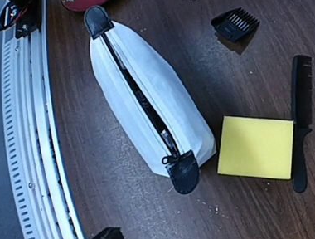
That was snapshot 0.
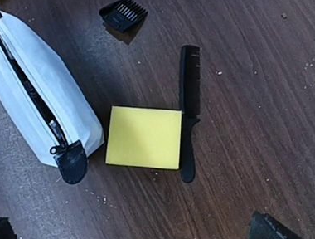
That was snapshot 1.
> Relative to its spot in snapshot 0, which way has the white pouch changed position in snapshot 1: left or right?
left
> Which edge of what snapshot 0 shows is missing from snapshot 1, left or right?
left
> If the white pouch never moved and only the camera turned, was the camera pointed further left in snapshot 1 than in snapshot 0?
no
